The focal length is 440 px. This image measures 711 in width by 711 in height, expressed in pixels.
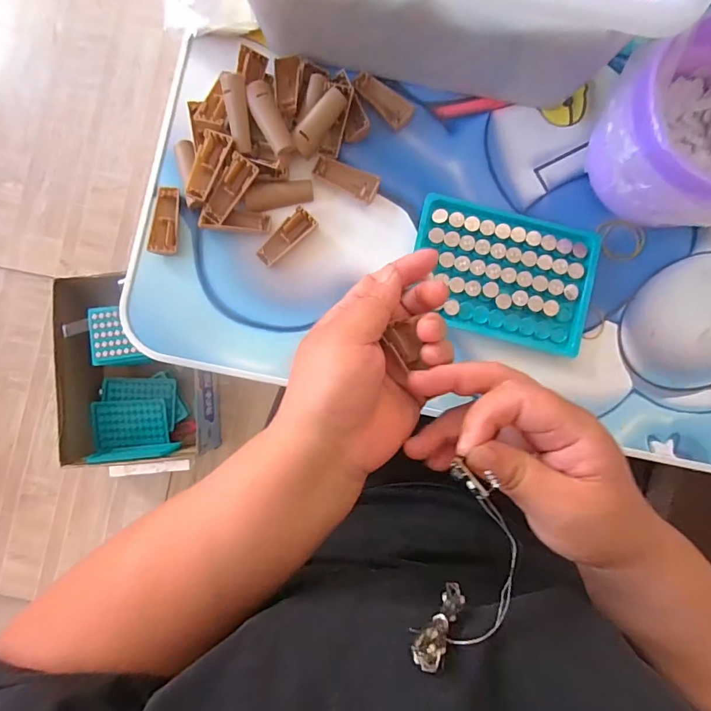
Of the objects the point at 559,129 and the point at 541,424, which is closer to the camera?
the point at 541,424

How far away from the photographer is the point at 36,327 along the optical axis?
2.751ft

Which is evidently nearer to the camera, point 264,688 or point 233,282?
point 264,688

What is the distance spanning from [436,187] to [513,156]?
0.068 metres

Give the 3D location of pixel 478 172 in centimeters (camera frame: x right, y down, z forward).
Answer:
(9.4, -13.9, 33.6)

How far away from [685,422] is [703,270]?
115mm

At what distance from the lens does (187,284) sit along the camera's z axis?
33.1 centimetres

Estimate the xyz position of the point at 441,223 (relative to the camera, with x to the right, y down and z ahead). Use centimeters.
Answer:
(6.3, -9.7, 32.5)

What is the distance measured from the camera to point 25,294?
32.40 inches

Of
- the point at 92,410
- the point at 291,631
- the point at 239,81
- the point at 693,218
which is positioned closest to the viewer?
the point at 291,631

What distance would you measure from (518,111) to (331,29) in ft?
0.496

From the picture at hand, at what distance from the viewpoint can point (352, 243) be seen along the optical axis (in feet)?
1.088

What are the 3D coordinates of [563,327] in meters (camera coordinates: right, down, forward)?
(0.151, -0.021, 0.323)

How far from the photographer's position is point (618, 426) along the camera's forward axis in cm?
32.5

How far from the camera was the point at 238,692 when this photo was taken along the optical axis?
0.571 feet

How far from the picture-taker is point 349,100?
324 mm

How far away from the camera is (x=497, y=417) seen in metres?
0.215

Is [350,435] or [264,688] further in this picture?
[350,435]

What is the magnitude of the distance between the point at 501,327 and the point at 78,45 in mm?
1054

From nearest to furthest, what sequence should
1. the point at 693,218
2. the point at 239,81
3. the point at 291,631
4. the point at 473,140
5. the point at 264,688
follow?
the point at 264,688 → the point at 291,631 → the point at 693,218 → the point at 239,81 → the point at 473,140

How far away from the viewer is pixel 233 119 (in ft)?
1.034

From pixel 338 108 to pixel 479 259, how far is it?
149 millimetres

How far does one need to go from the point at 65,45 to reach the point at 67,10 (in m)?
0.072
